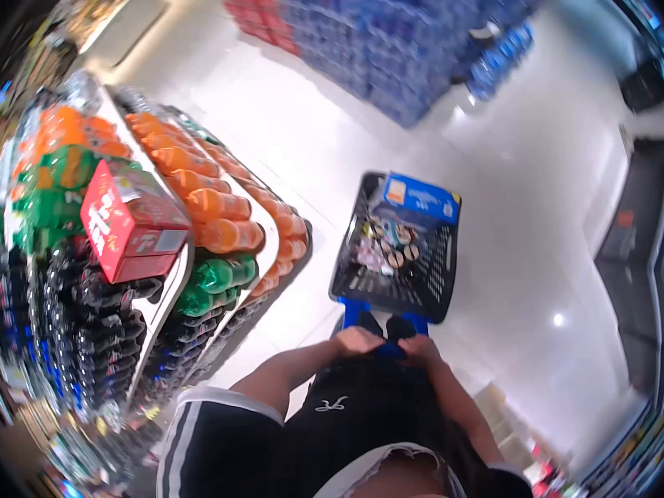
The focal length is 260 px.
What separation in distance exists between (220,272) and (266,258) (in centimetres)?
24.5

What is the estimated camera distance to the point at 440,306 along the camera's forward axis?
76.9 cm

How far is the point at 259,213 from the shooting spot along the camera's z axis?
91.5 cm

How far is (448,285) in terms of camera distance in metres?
0.76

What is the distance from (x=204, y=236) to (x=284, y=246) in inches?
18.52

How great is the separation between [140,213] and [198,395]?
0.37 metres

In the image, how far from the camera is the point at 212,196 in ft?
2.17

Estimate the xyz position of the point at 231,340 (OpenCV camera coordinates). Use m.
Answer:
(-0.606, 0.551, 1.385)

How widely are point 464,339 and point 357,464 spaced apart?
1.38 meters

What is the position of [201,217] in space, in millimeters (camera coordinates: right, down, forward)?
(-352, -85, 622)

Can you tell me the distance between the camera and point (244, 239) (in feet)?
2.50

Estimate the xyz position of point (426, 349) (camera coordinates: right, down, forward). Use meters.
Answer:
(0.212, 0.227, 0.514)

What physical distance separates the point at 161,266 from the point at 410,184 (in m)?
0.76

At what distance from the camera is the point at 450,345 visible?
123.4 centimetres

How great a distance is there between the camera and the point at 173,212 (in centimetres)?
48.6

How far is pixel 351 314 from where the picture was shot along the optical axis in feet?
2.38

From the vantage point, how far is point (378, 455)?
0.16 metres

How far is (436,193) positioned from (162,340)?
111.4 centimetres
